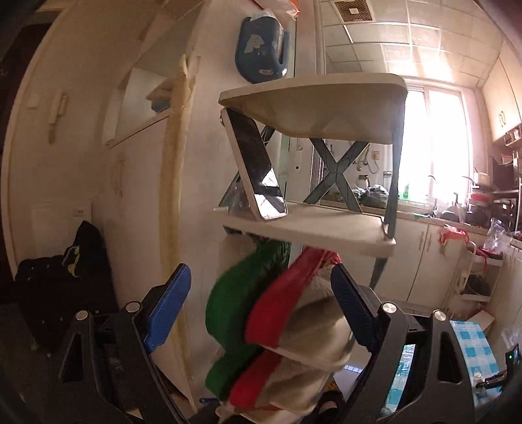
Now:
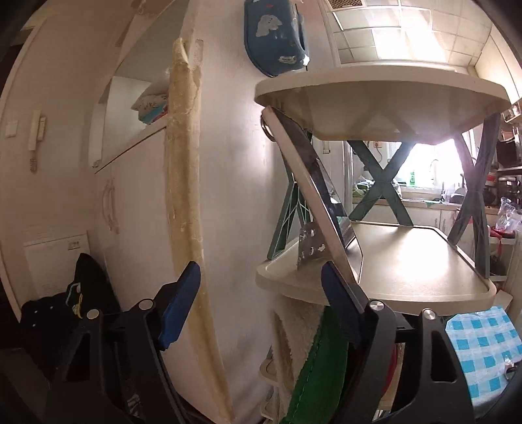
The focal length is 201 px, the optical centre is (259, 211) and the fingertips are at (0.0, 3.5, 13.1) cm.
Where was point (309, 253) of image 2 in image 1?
[239, 205]
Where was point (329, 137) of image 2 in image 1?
[294, 134]
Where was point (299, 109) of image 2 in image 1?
[261, 110]
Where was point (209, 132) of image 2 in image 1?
[197, 123]
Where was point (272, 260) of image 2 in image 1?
[220, 207]
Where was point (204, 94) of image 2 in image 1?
[196, 95]
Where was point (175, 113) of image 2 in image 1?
[174, 108]
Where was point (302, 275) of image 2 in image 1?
[234, 213]
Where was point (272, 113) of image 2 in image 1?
[225, 111]
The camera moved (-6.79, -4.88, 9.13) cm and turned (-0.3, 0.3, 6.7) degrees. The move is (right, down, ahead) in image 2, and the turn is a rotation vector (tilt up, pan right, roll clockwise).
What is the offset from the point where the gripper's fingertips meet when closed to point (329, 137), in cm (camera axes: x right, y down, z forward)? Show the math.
Match in image 1: (294, 134)
Lens distortion: too large to triangulate
Estimated depth ~ 30.7 cm
Right of the camera ~ 11.7 cm
Down from the camera ~ -12.6 cm
From the fingertips = (right, down, depth) - fingertips = (11.7, -12.6, 30.7) - (0.0, 3.5, 13.1) = (11.7, -16.1, 17.6) cm
Would the fingertips close on that exact spot? no
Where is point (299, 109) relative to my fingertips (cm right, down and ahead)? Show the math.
Match in image 1: (261, 110)
Lens distortion: too large to triangulate
Estimated depth ~ 17.3 cm
Right of the camera ~ 3.8 cm
Down from the camera ~ -9.9 cm
From the fingertips = (right, down, depth) - fingertips = (3.8, -9.9, 17.3) - (0.0, 3.5, 13.1) = (3.8, -13.4, 4.2) cm
Would the fingertips close on that exact spot? no
